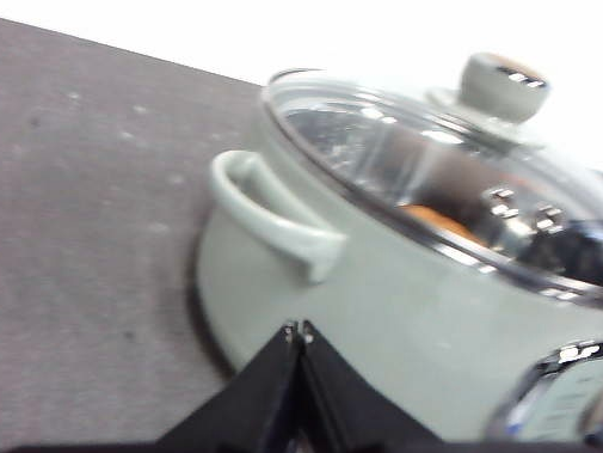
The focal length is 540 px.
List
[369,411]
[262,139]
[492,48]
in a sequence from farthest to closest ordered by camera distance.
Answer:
[492,48] > [262,139] > [369,411]

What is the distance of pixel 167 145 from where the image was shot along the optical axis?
0.52 metres

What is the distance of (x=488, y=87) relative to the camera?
11.37 inches

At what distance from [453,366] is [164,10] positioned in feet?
2.12

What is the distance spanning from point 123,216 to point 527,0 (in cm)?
75.9

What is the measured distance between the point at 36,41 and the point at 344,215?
21.84 inches

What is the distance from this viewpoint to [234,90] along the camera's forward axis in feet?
2.35

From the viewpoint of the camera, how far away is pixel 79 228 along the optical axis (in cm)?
36.8

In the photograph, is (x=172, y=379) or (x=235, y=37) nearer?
(x=172, y=379)

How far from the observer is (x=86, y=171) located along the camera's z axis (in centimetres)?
43.2

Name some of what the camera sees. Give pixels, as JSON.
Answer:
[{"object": "lid", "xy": [445, 169]}, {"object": "potato", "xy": [441, 221]}]

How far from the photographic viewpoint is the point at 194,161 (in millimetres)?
512

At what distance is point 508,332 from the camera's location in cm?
22.5

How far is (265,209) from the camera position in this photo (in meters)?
0.23

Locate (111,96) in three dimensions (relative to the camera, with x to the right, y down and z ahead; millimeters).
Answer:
(-200, -137, 572)

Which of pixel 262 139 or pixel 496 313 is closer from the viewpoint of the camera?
pixel 496 313

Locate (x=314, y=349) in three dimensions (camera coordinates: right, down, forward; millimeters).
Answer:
(3, 26, 113)

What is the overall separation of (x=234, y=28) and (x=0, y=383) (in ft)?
2.03
